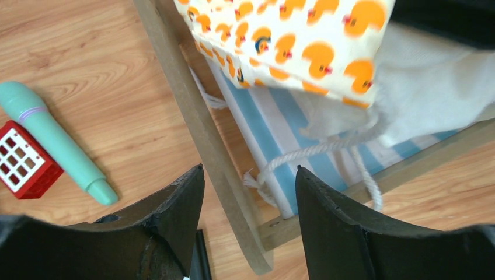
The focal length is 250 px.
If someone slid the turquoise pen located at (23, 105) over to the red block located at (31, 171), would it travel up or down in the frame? down
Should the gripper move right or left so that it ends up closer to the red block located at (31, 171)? left
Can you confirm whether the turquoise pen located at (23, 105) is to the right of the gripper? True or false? false
